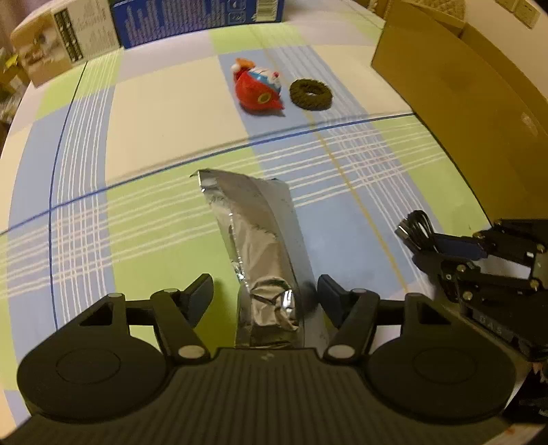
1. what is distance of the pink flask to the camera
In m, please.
This photo doesn't show any pink flask.
